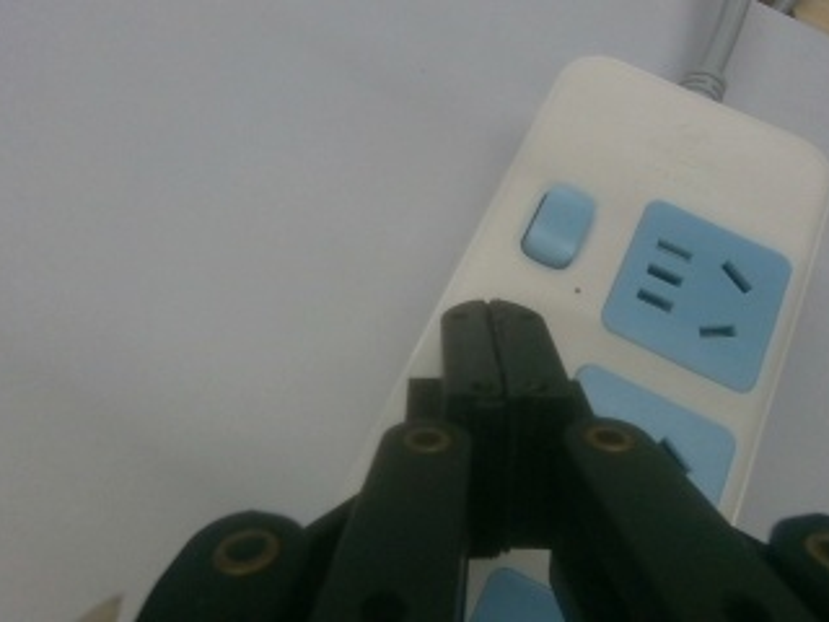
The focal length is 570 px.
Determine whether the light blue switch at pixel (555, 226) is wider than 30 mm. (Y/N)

N

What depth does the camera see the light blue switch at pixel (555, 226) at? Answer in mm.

It's about 126 mm away.

